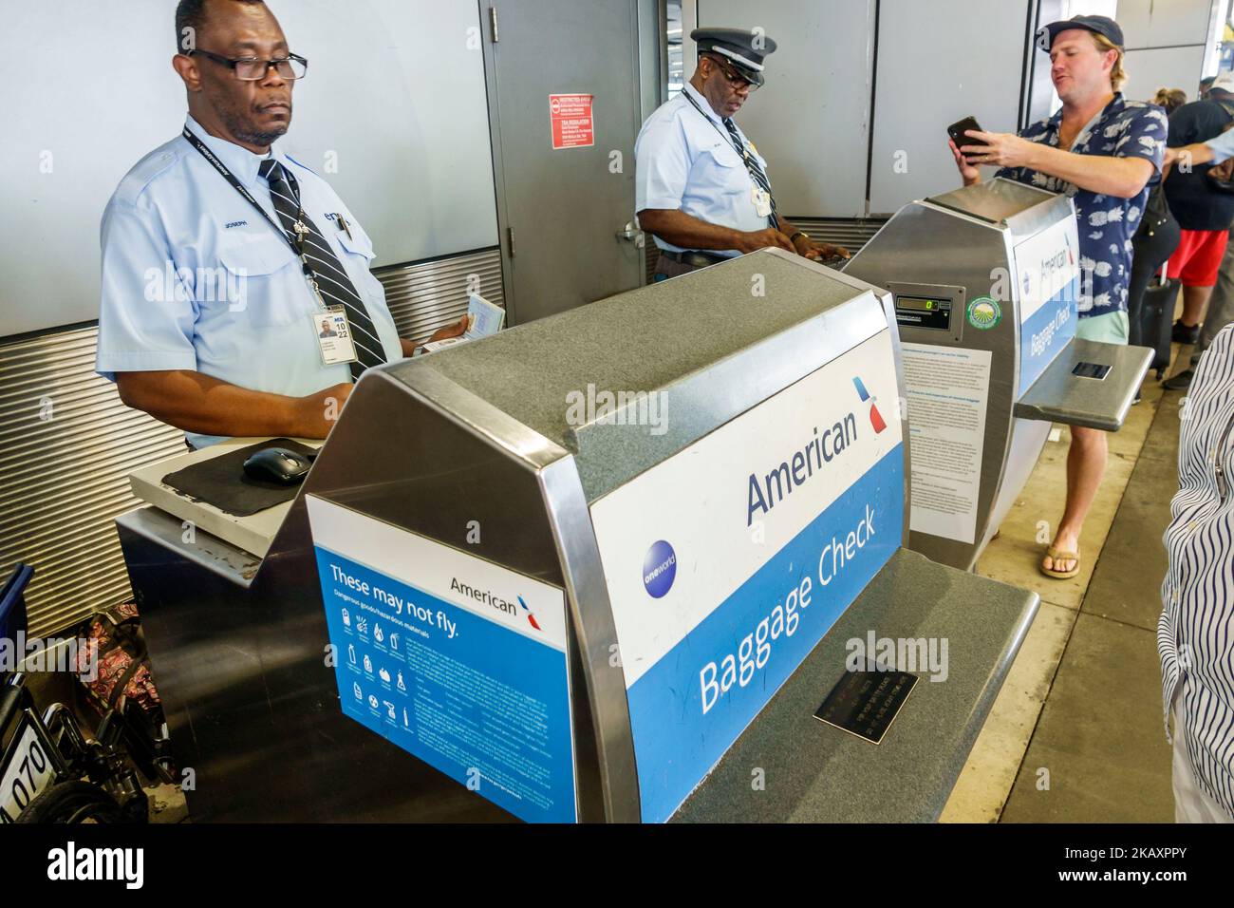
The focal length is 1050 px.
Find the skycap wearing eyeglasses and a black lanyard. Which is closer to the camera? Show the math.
Skycap wearing eyeglasses: at (711, 164), depth: about 293.5 cm
Black lanyard: at (254, 201), depth: about 187.0 cm
Depths: 187.0 < 293.5
Answer: black lanyard
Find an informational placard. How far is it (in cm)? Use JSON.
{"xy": [747, 559], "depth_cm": 118.9}
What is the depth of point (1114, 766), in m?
2.127
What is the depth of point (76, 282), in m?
2.450
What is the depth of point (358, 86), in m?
3.004
